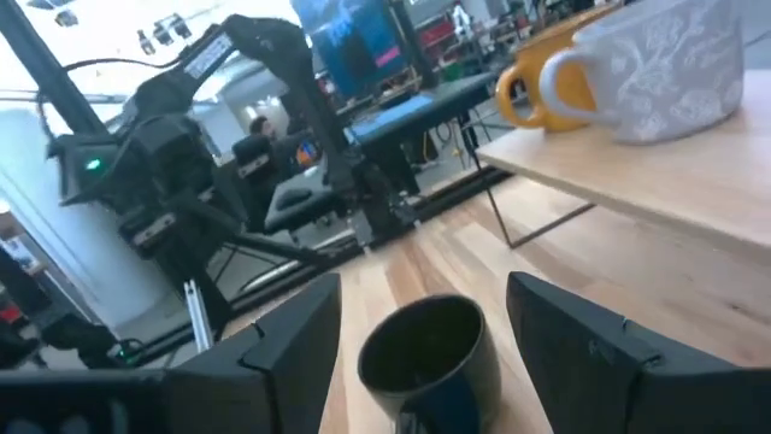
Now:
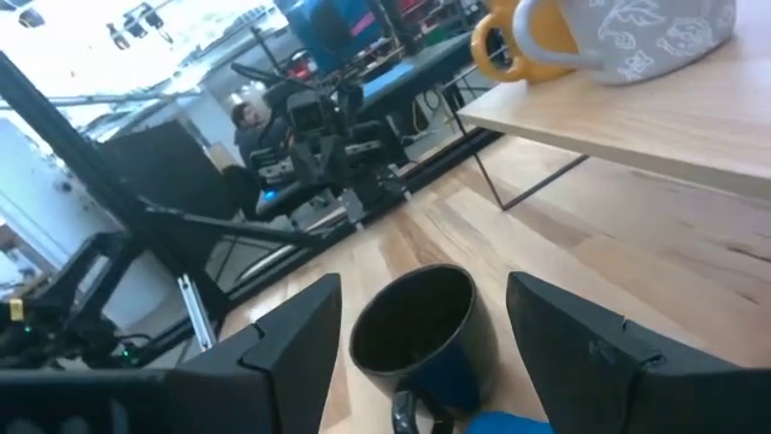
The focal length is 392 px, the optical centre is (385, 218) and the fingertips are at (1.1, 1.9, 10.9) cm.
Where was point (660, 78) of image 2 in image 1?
[671, 142]
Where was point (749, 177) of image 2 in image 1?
[747, 241]
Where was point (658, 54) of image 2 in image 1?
[670, 120]
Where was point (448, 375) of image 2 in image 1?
[451, 403]
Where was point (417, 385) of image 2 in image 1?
[421, 410]
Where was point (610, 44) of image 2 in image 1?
[627, 106]
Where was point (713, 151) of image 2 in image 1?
[714, 213]
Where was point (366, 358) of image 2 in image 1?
[373, 378]
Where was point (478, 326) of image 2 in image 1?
[483, 356]
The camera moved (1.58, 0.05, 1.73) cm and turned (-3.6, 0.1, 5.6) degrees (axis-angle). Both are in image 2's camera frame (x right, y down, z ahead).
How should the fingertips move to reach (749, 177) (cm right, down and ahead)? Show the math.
Same point in image 1: (747, 241)
Lens distortion: small
Corrected for the turn = (747, 241) rotated by (3.6, -0.1, -5.6) degrees = (745, 181)
Disparity in x = 745 - 749 = -4 px, too small to triangulate
Depth by eye: about 15.4 cm
Right of the camera: about 14.5 cm
Down from the camera: about -1.6 cm
From the fingertips = (right, down, depth) - fingertips = (14.5, -1.6, 15.4) - (1.1, 1.9, 10.9) = (13.4, -3.5, 4.5) cm
If I closed now, would that point be between the fingertips? no
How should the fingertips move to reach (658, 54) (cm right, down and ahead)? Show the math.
Same point in image 1: (670, 120)
Lens distortion: small
Corrected for the turn = (670, 120) rotated by (3.6, -0.1, -5.6) degrees = (662, 65)
Disparity in y = 65 - 54 = 11 px
Pixels from centre = 65 - 218 = -153 px
Depth = (focal length * move down - pixels from centre * move ahead) / disparity = (392 * 0.05 - (-153) * 1.73) / 11 = (19.6 - (-264.69)) / 11 = 284.29 / 11 = 25.8 cm
Right of the camera: about 18.2 cm
Down from the camera: about -10.9 cm
From the fingertips = (right, down, depth) - fingertips = (18.2, -10.9, 25.8) - (1.1, 1.9, 10.9) = (17.1, -12.8, 14.9) cm
If I closed now, would that point be between the fingertips? no
